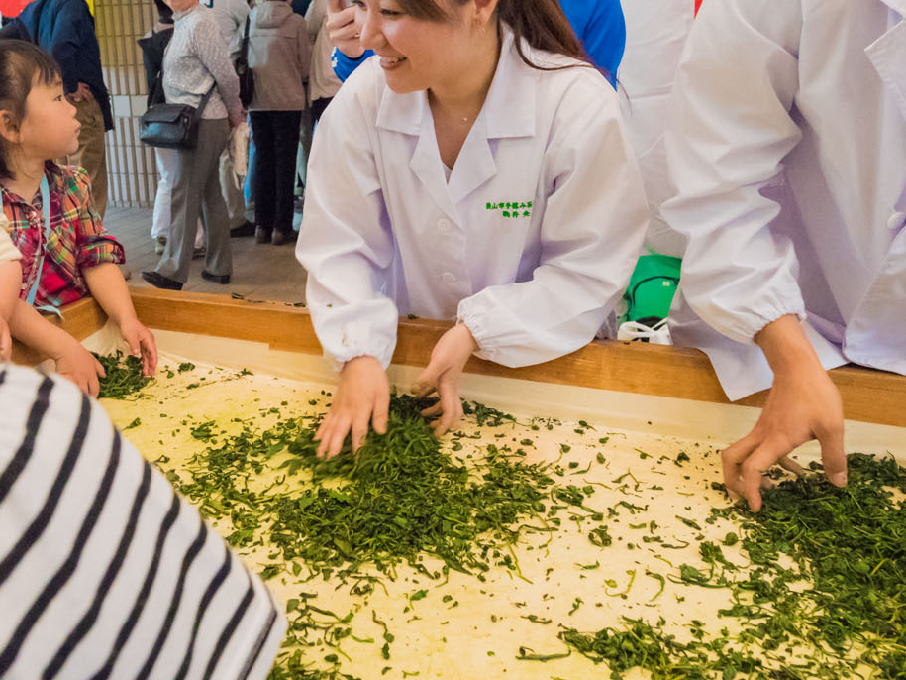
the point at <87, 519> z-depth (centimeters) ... 79.5
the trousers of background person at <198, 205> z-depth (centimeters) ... 443.3
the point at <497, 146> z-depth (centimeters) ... 179.8
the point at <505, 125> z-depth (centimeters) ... 178.1
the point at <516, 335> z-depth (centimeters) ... 161.7
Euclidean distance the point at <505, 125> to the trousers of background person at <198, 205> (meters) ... 2.938
